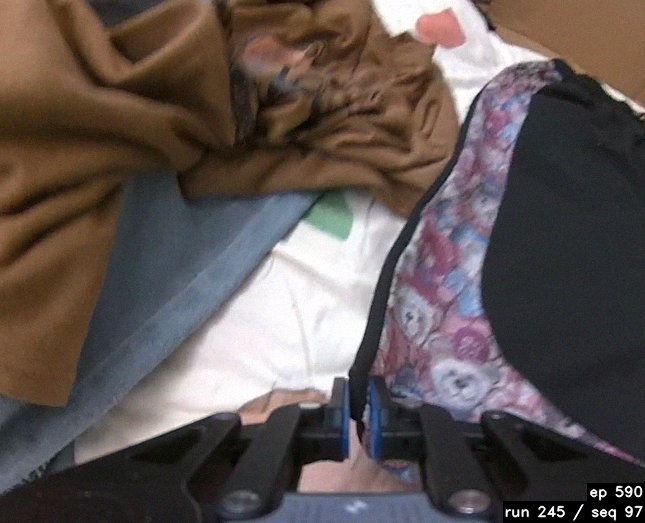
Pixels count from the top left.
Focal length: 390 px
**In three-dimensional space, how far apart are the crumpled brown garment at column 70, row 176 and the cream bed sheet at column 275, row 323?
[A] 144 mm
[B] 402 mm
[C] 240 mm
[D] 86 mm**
A

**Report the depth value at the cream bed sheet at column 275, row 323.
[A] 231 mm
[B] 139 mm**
A

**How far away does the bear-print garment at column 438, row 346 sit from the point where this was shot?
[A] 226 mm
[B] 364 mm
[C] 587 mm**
A

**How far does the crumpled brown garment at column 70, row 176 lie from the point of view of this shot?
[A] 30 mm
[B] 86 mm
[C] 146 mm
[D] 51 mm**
C

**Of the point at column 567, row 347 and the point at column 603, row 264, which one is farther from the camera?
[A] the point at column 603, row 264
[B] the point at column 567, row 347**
A

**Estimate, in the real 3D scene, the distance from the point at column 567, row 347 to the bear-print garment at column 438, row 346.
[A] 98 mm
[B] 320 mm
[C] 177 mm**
A

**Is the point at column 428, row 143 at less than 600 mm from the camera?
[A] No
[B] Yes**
B

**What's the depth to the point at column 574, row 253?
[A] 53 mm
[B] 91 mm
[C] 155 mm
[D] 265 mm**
D

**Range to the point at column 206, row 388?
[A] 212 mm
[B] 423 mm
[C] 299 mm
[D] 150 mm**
A

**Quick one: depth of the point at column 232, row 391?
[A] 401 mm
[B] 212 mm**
B

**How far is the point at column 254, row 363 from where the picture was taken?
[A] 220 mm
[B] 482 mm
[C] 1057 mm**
A

